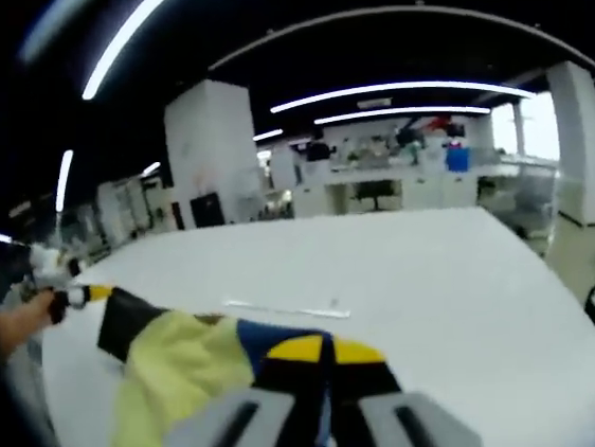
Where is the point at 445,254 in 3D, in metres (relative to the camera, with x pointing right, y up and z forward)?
(0.351, -0.073, 0.443)

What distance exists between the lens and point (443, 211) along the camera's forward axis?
0.74 meters

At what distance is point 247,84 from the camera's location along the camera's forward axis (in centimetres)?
352.6

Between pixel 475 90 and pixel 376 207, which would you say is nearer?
pixel 376 207

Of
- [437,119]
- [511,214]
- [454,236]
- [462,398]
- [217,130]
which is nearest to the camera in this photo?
[462,398]

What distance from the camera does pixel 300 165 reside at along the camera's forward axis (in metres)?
2.48

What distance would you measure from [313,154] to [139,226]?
4.69 metres

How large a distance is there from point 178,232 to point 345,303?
1.37m

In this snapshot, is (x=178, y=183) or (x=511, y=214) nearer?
(x=511, y=214)

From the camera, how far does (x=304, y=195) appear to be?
2394 mm

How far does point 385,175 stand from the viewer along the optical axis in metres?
2.20

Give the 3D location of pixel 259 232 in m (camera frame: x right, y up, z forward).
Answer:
(-0.162, -0.038, 0.945)

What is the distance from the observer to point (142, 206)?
485.2 centimetres

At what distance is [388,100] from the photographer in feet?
17.19

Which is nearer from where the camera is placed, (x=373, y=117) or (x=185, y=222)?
(x=185, y=222)

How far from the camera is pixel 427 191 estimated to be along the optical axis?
188.1 centimetres

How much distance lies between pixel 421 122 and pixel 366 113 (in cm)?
175.1

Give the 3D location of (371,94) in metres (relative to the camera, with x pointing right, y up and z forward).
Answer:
(1.907, 3.572, 5.118)

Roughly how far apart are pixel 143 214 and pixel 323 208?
16.587 ft

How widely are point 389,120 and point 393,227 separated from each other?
21.522ft

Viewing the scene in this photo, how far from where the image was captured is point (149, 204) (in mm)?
4930

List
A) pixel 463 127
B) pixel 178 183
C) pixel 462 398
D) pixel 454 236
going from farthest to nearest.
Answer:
1. pixel 463 127
2. pixel 178 183
3. pixel 454 236
4. pixel 462 398

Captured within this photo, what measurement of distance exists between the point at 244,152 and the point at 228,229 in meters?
2.35
